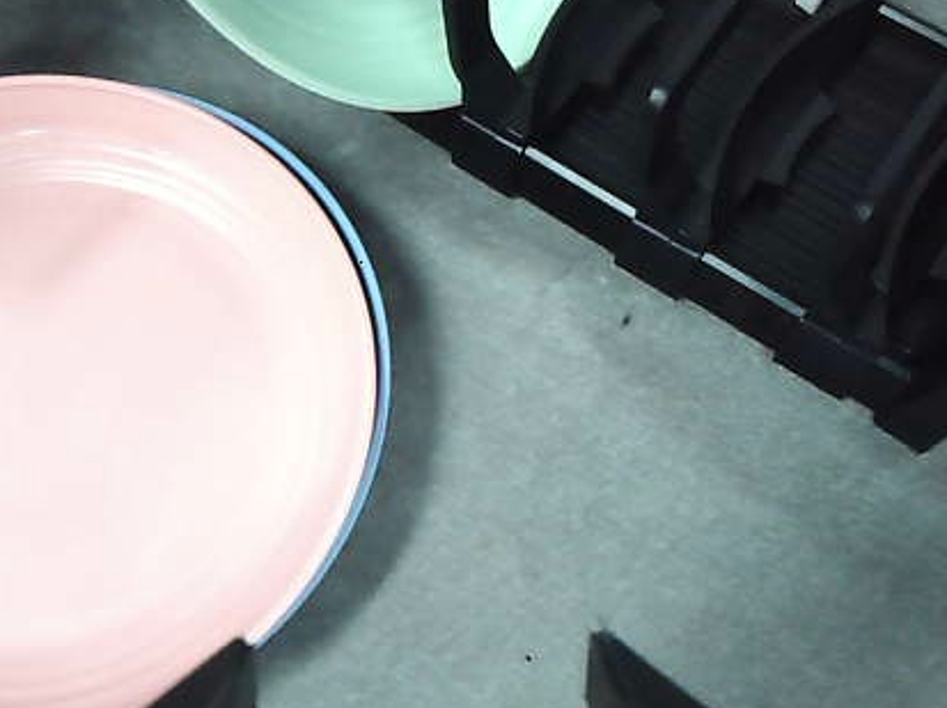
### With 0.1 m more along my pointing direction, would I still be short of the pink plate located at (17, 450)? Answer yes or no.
yes

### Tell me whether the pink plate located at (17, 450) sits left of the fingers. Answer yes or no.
yes

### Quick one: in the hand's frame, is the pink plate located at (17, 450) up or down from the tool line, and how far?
down 0.050 m

